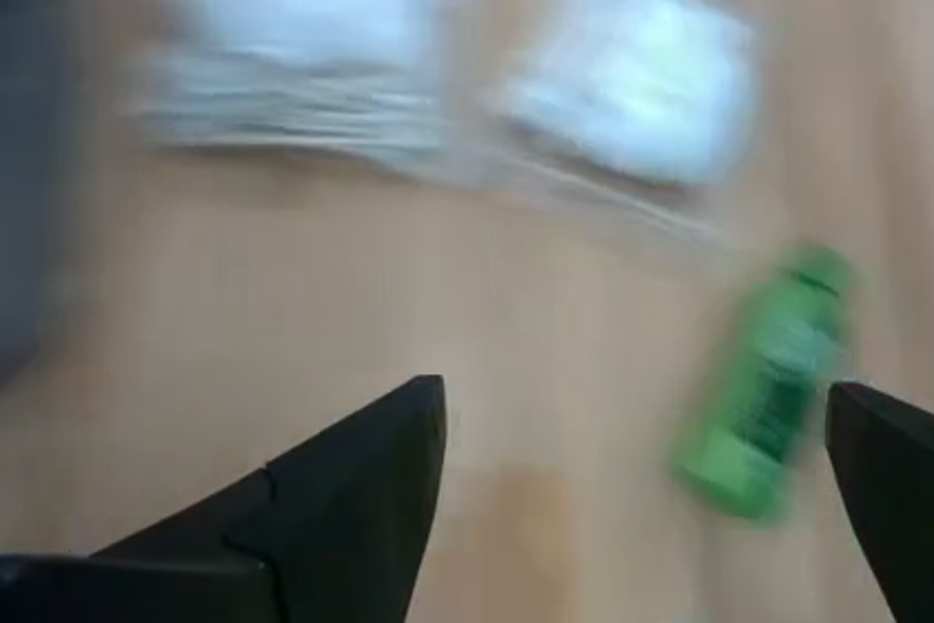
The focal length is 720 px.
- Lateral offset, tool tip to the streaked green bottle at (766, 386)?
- right 5.2 cm
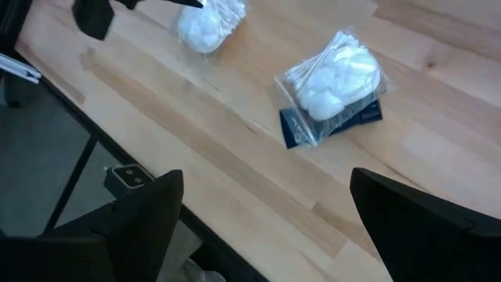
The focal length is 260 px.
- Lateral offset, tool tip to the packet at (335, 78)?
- right 7.1 cm
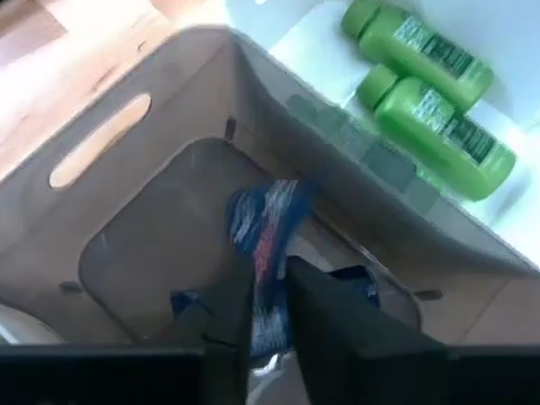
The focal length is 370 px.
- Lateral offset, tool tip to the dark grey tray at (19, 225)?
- left 9.8 cm
